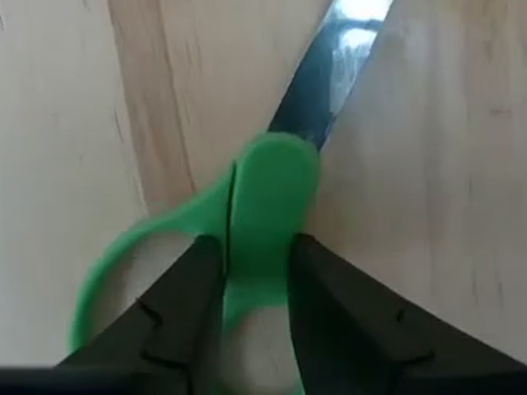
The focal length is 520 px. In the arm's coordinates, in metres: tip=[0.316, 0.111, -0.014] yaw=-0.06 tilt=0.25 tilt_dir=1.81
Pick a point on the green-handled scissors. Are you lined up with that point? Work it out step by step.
Green-handled scissors: at (248, 211)
Where the gripper would land: (256, 256)
Error right in the picture ≈ -0.002 m
Error up in the picture ≈ 0.011 m
Picture right, in the arm's axes = (cos(yaw), sin(yaw)) = (cos(-0.06), sin(-0.06)) = (0.998, -0.060)
Picture up, in the arm's axes = (-sin(yaw), cos(yaw)) = (0.060, 0.998)
Move = error right · picture right + error up · picture up = -0.002 · (0.998, -0.060) + 0.011 · (0.060, 0.998) = (-0.001, 0.011) m
Goal = tip + move = (0.316, 0.111) + (-0.001, 0.011) = (0.315, 0.122) m
Length of the move = √((-0.001)² + 0.011²) = 0.011 m
Lined up (within 0.02 m)? 0.011 < 0.02, so yes
